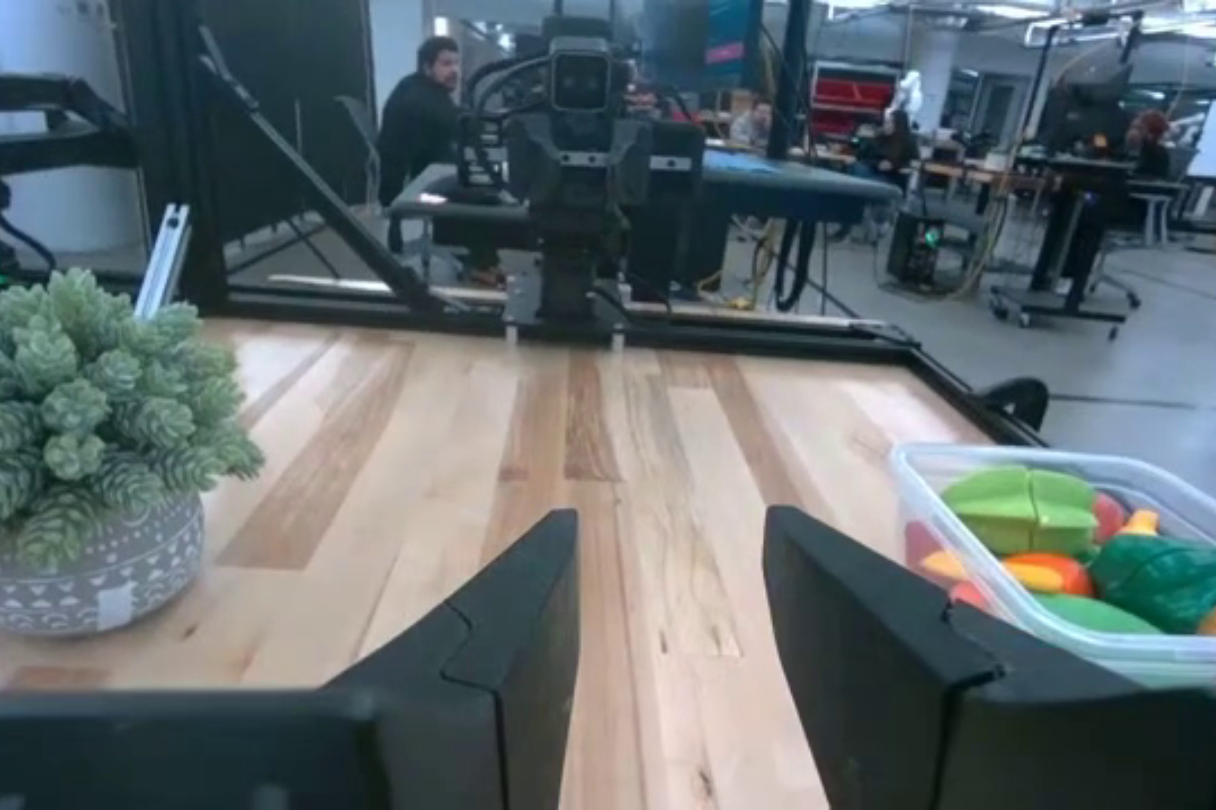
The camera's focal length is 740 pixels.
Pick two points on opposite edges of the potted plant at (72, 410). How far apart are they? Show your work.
True size ~ 14.8 cm
Endpoints: (72, 273), (72, 633)
Size in the image = 633 - 273 = 360 px
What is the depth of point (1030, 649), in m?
0.063
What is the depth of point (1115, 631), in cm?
30.9
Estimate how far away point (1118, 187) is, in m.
4.360
